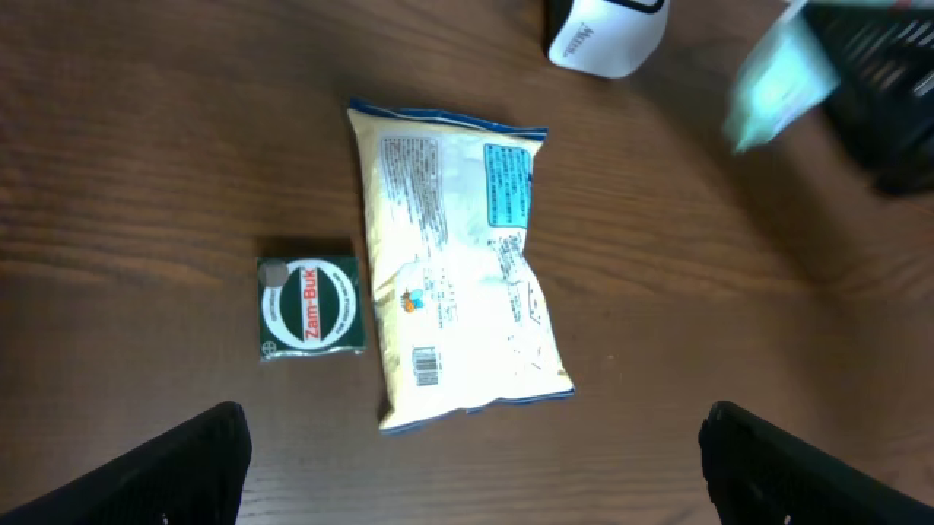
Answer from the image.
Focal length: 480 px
Lining my fingers up with the pale green crinkled plastic packet near <785, 80> takes a sideways move of 15.1 cm right.
Lining my fingers up with the small green box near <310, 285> takes a sideways move of 10.0 cm left.
According to the wrist camera, the pale green crinkled plastic packet near <785, 80> sits relative to the claw's center line at 5.2 cm up.
To be level with the small green box, the gripper must still advance 18.8 cm.
To be level with the pale green crinkled plastic packet near <785, 80>, the gripper must still advance 17.0 cm.
